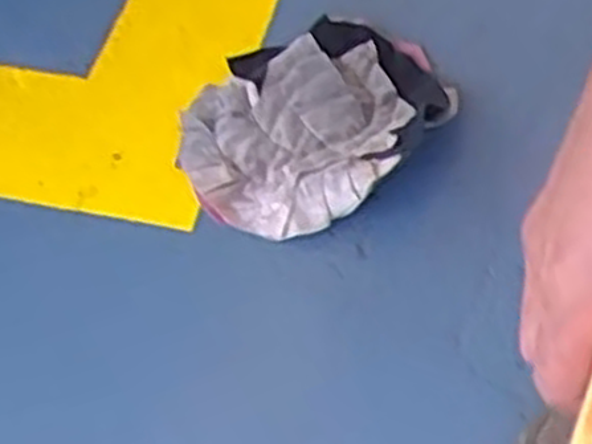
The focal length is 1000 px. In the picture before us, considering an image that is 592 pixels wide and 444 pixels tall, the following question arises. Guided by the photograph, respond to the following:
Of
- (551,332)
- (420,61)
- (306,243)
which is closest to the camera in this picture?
(551,332)

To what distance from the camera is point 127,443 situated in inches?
22.07

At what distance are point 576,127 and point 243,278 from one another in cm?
30.7

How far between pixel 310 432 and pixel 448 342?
0.093m

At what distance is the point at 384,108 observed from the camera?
2.113 ft

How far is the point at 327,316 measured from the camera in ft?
1.925

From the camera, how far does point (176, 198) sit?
0.636 meters

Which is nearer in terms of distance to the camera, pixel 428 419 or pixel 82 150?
pixel 428 419

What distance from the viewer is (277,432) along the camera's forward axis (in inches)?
21.34

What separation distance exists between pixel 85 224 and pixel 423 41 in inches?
10.03

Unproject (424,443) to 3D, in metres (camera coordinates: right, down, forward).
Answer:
(0.069, 0.119, 0.537)

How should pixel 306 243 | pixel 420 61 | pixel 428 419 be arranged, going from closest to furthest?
pixel 428 419 → pixel 306 243 → pixel 420 61

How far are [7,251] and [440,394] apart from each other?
0.936ft

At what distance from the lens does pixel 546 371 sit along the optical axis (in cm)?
33.5

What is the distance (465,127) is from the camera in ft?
2.128

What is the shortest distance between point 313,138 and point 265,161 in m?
0.033

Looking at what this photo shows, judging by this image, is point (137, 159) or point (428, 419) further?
point (137, 159)

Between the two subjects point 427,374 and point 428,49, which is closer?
point 427,374

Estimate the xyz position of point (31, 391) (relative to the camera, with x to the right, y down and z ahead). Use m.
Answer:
(-0.148, 0.095, 0.586)

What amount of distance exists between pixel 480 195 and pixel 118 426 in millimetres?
256

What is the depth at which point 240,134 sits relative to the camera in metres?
0.648

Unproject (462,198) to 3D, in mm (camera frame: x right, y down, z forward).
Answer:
(105, -15, 624)

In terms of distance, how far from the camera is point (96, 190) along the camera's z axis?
0.646 m
